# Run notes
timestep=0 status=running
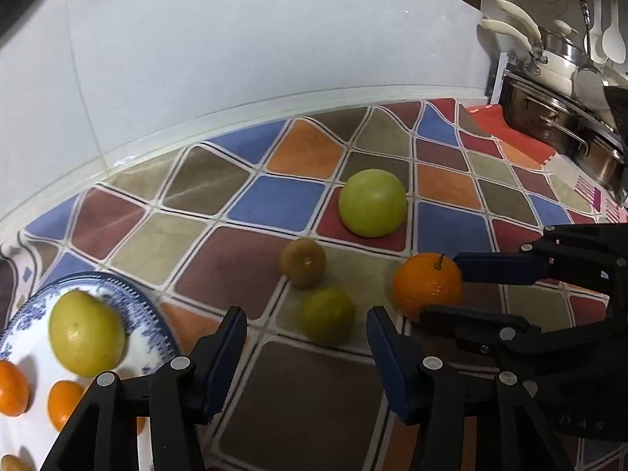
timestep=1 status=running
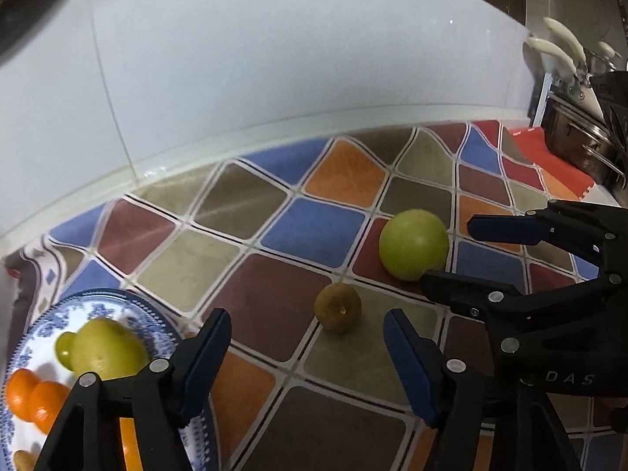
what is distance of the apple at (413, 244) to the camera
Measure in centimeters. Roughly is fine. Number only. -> 16
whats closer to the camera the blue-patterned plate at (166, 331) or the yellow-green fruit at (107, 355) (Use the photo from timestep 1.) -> yellow-green fruit
